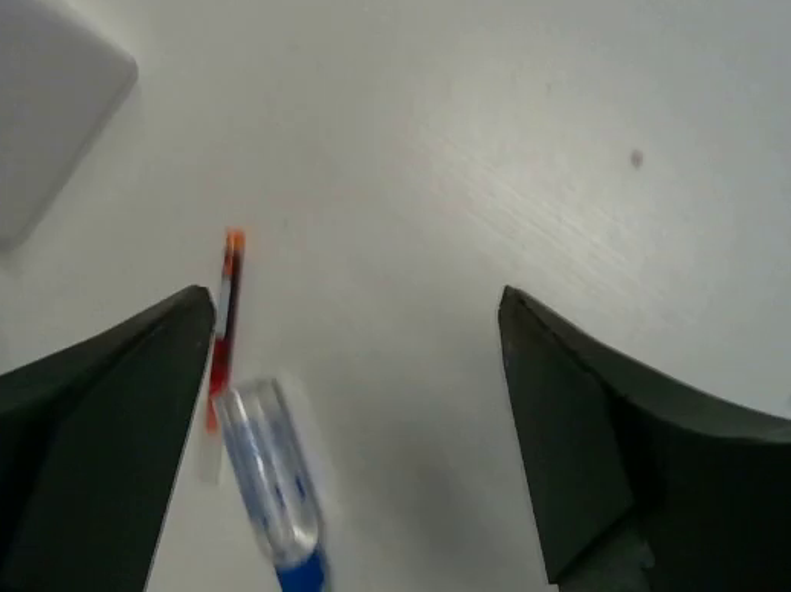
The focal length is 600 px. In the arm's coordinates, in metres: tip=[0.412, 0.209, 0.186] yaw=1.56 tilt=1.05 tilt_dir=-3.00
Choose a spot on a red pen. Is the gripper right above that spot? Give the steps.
Red pen: at (235, 237)
Where the gripper would land: (452, 312)
Gap right in the image ~ -0.122 m
Gap up in the image ~ 0.042 m
Image right, in the arm's axes = (cos(yaw), sin(yaw)) = (cos(1.56), sin(1.56)) = (0.011, 1.000)
Image up, in the arm's axes = (-sin(yaw), cos(yaw)) = (-1.000, 0.011)
Move = gap right * image right + gap up * image up = -0.122 * (0.011, 1.000) + 0.042 * (-1.000, 0.011) = (-0.043, -0.122) m
New position = tip + move = (0.412, 0.209) + (-0.043, -0.122) = (0.369, 0.087) m
Distance to move = sqrt((-0.043)**2 + (-0.122)**2) = 0.129 m
Lined up (within 0.02 m)? 0.129 >= 0.02, so no
